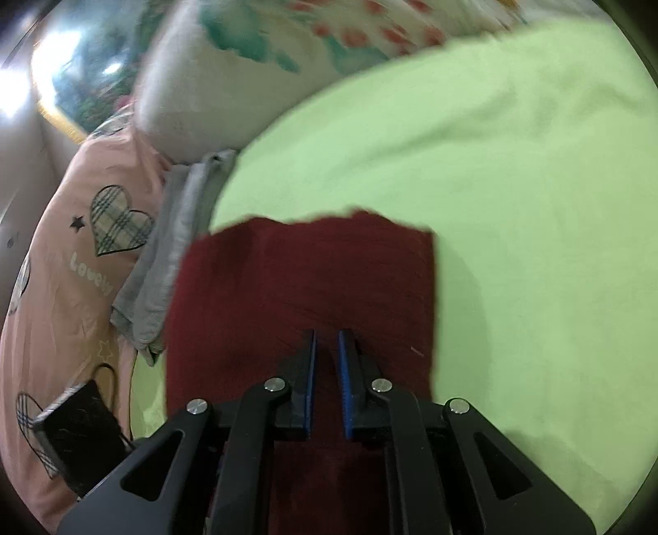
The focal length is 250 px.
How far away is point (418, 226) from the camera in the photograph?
17.9 centimetres

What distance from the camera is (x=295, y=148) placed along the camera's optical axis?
0.34 meters

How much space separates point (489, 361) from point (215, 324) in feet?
0.58

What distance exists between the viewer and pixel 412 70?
24.4 cm

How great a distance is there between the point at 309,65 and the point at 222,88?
0.18 metres

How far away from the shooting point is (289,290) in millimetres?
158

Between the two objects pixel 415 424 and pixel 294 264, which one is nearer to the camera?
pixel 415 424

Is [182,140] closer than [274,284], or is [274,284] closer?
[274,284]

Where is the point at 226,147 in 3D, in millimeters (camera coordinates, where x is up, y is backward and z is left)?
(291, -509, 231)

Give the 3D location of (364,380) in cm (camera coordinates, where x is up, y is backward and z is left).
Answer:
(-3.8, -8.3, -1.4)

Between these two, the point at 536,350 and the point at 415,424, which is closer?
the point at 415,424

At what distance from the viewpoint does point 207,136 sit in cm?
48.3

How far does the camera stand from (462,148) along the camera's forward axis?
7.05 inches

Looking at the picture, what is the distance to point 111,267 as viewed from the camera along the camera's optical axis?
46.8 cm

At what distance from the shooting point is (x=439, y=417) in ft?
0.21

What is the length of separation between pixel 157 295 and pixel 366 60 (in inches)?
21.97

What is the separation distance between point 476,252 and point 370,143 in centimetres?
17.0

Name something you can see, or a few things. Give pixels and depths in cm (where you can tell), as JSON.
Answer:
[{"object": "pink heart-print cover", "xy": [74, 247]}, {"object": "green sheet", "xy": [492, 205], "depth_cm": 14.6}, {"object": "sweater", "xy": [295, 279], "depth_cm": 16.0}, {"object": "folded grey cloth", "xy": [173, 247], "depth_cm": 45.6}]
